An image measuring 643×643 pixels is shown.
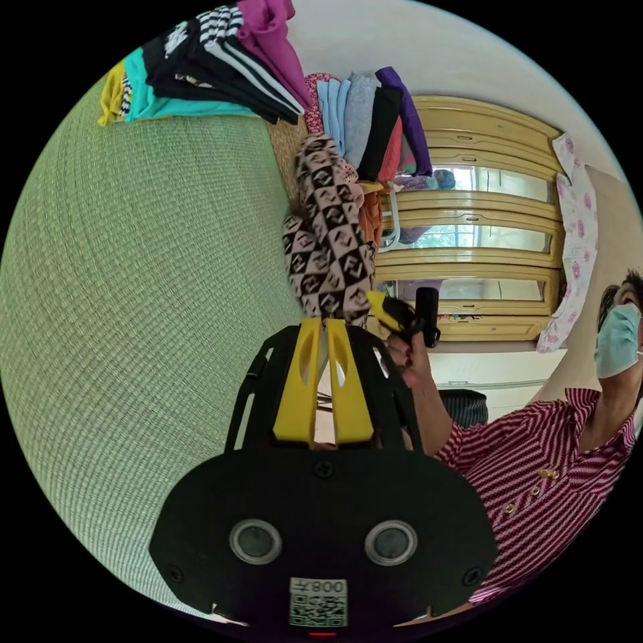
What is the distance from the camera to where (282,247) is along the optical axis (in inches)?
17.69

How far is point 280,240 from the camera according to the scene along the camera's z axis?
436 millimetres

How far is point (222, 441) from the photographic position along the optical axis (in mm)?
275
